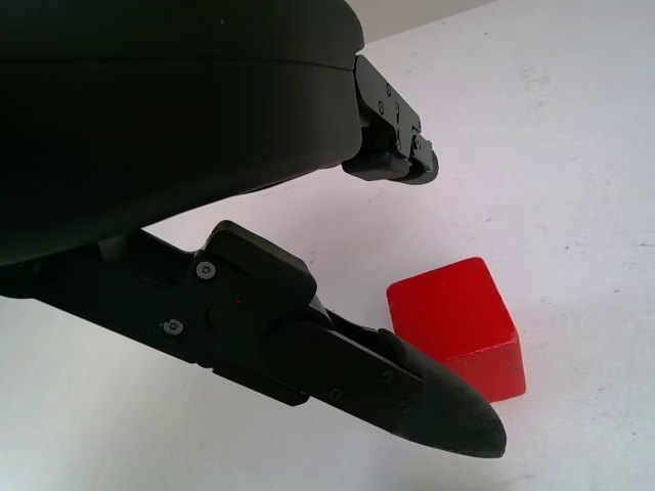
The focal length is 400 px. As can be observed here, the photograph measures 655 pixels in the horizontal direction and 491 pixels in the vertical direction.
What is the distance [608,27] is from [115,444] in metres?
0.506

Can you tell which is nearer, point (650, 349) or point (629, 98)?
point (650, 349)

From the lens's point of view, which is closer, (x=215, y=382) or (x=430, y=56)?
(x=215, y=382)

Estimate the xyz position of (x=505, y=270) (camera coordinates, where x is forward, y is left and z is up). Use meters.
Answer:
(0.237, -0.105, -0.017)

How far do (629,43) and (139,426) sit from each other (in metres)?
0.468

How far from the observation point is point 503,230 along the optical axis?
0.254 m

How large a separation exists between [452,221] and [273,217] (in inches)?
5.76

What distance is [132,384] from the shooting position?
0.285 metres

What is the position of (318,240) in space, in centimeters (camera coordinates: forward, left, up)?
(30.5, 0.6, 0.1)

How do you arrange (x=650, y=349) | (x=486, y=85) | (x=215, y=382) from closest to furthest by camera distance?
1. (x=650, y=349)
2. (x=215, y=382)
3. (x=486, y=85)

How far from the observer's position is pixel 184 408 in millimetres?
257

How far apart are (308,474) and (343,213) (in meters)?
0.181

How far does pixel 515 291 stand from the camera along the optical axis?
0.745 feet

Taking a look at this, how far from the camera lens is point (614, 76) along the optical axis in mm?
305

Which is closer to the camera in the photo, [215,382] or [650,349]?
[650,349]

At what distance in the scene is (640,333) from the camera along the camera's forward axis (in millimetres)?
190

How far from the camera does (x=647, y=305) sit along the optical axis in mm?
197

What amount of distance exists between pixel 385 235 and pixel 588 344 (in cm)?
13.7

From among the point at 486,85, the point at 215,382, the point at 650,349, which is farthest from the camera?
the point at 486,85

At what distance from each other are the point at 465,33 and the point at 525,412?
0.387 meters

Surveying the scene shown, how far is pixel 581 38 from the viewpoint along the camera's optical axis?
0.351 metres

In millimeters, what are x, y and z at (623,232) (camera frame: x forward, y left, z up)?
(225, -168, 5)

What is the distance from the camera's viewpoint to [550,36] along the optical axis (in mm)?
369
